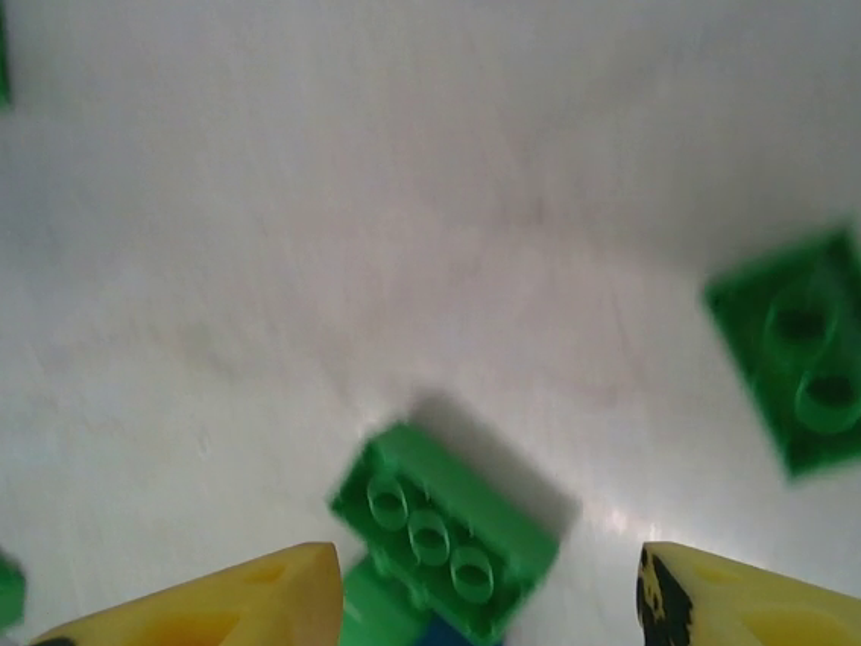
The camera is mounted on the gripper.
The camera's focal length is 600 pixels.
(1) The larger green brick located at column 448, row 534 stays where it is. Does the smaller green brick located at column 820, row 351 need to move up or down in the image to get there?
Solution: Down.
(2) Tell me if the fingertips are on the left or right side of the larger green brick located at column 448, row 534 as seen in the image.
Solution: Right.
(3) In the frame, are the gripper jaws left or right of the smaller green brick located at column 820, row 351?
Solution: Left.
